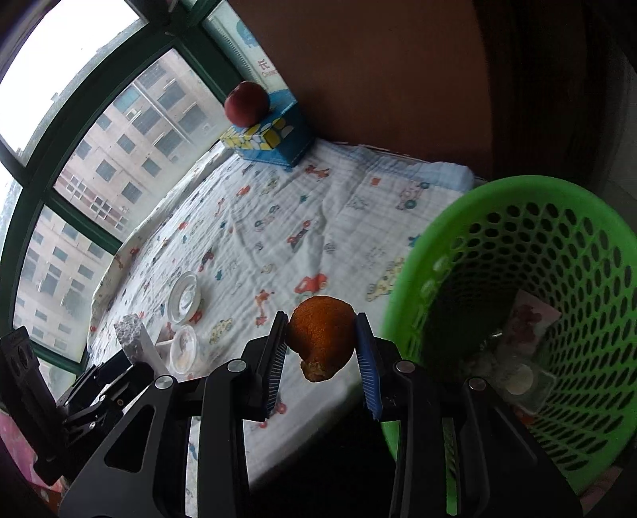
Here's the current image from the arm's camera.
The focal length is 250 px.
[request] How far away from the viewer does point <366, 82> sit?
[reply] 22.6 cm
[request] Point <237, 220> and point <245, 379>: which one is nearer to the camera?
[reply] point <245, 379>
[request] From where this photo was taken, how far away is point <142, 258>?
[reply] 59.6 cm
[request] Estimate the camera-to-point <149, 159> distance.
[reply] 58.7 cm
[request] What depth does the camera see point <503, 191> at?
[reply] 15.8 cm
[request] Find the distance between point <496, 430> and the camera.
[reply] 4.5 cm
